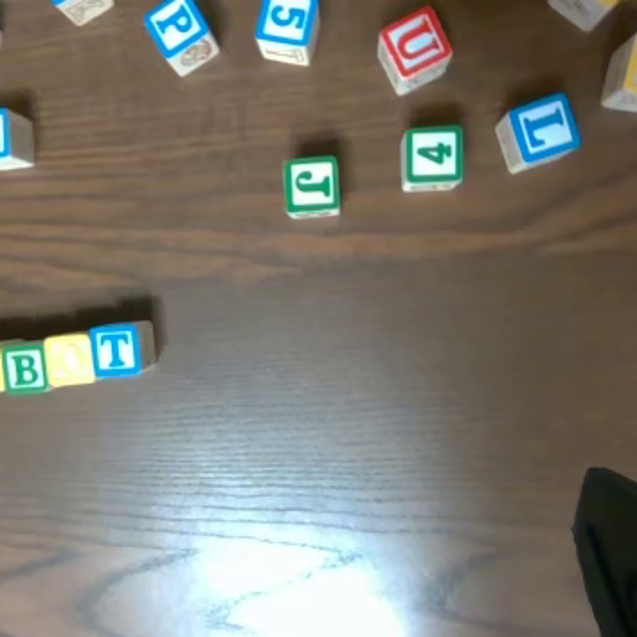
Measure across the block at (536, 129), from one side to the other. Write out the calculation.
Actual size ~ 3.3 cm
Edge pixels: (528, 105), (547, 163)
Size in pixels = sqrt((547 - 528)**2 + (163 - 105)**2) = 61 px
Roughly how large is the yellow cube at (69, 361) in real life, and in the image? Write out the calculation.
Actual size ~ 3.1 cm
Edge pixels: (66, 335), (72, 385)
Size in pixels = sqrt((72 - 66)**2 + (385 - 335)**2) = 50 px
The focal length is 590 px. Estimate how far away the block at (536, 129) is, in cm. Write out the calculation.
Distance = focal length * actual size / size in pixels = 590 * 3.3 / 61 = 31.9 cm
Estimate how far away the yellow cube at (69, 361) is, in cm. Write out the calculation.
Distance = focal length * actual size / size in pixels = 590 * 3.1 / 50 = 36.6 cm
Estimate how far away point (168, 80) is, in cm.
36.8
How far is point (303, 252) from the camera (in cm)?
36.2
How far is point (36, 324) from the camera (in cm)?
39.3
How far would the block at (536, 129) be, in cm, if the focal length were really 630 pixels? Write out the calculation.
Distance = focal length * actual size / size in pixels = 630 * 3.3 / 61 = 34.1 cm
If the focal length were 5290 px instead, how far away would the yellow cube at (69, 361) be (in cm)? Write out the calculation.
Distance = focal length * actual size / size in pixels = 5290 * 3.1 / 50 = 328.0 cm
